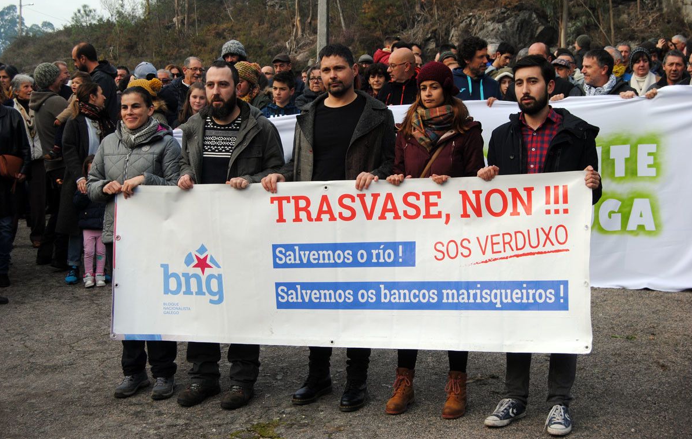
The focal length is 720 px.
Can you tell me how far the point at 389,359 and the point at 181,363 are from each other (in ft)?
5.33

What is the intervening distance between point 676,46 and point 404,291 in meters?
10.6

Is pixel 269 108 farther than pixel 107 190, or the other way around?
pixel 269 108

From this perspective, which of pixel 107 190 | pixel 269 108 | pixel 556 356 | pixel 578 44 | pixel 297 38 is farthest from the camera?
pixel 297 38

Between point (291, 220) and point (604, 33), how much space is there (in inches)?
929

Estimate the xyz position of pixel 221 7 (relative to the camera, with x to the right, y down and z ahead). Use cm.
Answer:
(-860, -1468, 5010)

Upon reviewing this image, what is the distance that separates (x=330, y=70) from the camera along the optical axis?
4.65 metres

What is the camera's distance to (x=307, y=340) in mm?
4602

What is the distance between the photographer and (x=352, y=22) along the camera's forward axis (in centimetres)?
3719

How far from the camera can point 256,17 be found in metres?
46.4

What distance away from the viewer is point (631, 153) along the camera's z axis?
283 inches

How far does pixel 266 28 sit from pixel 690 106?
1566 inches

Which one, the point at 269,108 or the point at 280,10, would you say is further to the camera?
the point at 280,10

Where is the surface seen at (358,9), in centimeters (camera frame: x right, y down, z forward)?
(65, -1073, 3703)

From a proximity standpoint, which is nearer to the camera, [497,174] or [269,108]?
[497,174]

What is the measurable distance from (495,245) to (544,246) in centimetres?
28

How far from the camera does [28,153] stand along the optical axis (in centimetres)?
832

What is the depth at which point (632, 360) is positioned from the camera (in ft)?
17.1

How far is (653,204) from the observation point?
714 centimetres

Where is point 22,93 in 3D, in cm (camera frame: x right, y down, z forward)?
(-453, -176, 1014)

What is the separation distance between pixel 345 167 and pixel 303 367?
1660 mm

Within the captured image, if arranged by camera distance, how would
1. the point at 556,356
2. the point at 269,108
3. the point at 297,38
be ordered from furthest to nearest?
the point at 297,38, the point at 269,108, the point at 556,356

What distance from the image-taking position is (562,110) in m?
4.31
